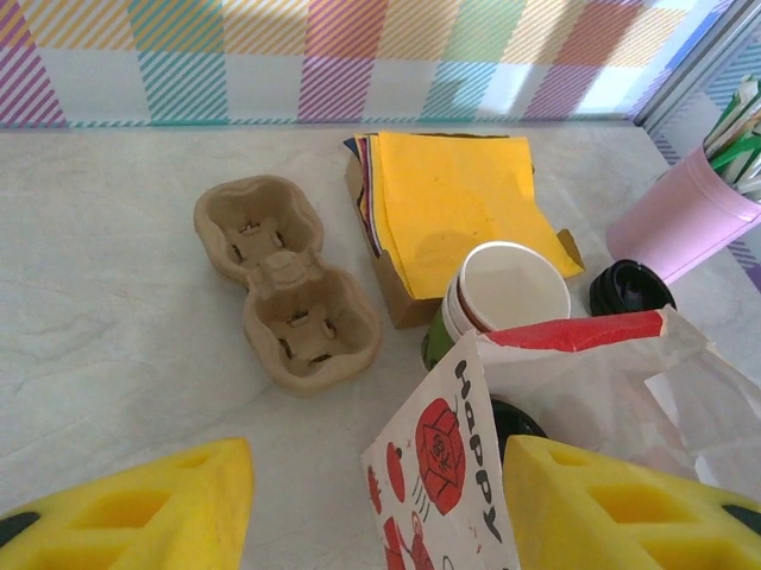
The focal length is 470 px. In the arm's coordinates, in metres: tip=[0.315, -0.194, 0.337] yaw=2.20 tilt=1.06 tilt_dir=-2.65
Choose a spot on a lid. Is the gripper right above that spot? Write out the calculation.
Lid: pixel (514, 418)
Where the gripper would land: (272, 558)
Gap right in the image ≈ 0.140 m
Gap up in the image ≈ 0.075 m
Image right, in the arm's axes = (cos(yaw), sin(yaw)) = (cos(2.20), sin(2.20)) = (-0.589, 0.808)
Image up, in the arm's axes = (-sin(yaw), cos(yaw)) = (-0.808, -0.589)
Move = gap right · image right + gap up · image up = 0.140 · (-0.589, 0.808) + 0.075 · (-0.808, -0.589) = (-0.143, 0.069) m
New position = tip + move = (0.315, -0.194) + (-0.143, 0.069) = (0.172, -0.125) m
Distance to move = √((-0.143)² + 0.069²) = 0.159 m
Lined up (within 0.02 m)? 0.159 ≥ 0.02, so no
